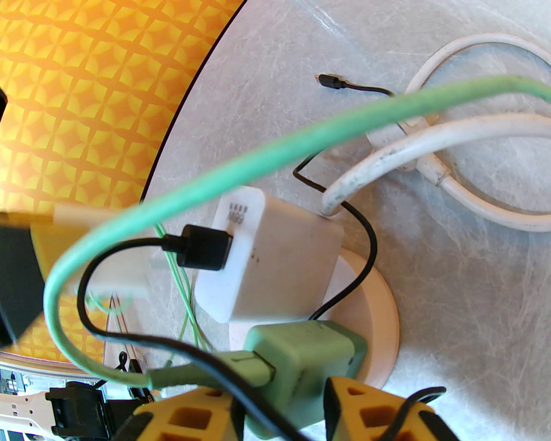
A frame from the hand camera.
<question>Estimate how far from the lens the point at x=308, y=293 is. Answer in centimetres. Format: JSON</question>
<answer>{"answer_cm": 11.6}</answer>
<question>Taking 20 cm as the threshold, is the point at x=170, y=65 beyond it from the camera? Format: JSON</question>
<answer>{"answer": true}</answer>
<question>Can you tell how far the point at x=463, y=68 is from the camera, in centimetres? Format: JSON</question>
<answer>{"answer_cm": 12.0}</answer>
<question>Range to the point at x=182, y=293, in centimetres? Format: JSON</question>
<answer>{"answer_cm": 27.9}</answer>
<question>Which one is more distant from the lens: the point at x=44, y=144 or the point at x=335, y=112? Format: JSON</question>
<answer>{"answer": "point at x=44, y=144"}</answer>
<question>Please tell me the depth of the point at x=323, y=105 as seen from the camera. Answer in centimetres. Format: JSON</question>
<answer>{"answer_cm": 19.6}</answer>
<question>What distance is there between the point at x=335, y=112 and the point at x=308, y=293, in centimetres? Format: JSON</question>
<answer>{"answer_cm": 13.4}</answer>
